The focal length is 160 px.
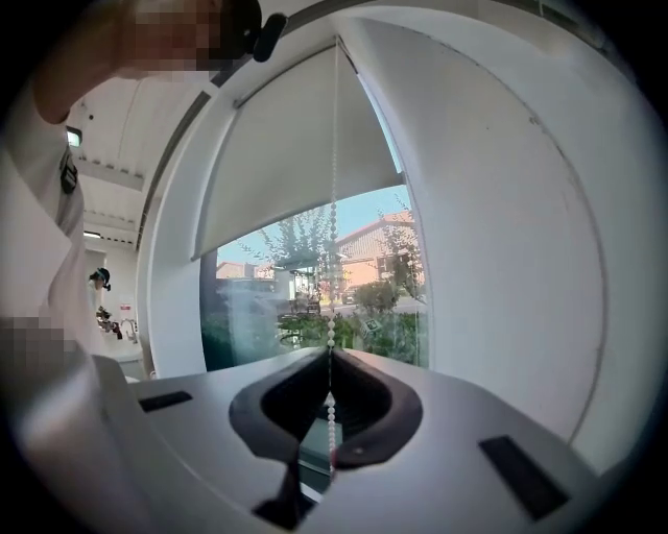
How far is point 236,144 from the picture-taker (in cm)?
48.5

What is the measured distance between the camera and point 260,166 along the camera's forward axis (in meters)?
0.375

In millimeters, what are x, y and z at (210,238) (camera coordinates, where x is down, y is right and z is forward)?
(-101, -412, 443)

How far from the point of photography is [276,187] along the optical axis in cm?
33.8

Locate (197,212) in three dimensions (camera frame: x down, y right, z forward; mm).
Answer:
(-237, -574, 522)

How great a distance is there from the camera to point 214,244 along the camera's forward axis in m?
0.425

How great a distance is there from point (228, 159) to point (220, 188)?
153mm

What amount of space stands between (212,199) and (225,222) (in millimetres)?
199

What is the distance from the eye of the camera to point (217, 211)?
17.51 inches

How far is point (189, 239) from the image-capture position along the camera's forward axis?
1.618ft

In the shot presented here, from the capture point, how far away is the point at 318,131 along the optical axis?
1.007ft

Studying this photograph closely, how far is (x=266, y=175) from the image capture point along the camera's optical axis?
0.357 meters

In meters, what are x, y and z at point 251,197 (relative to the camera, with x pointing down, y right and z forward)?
(-0.188, -0.220, 0.369)

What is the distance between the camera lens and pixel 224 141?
0.564 meters
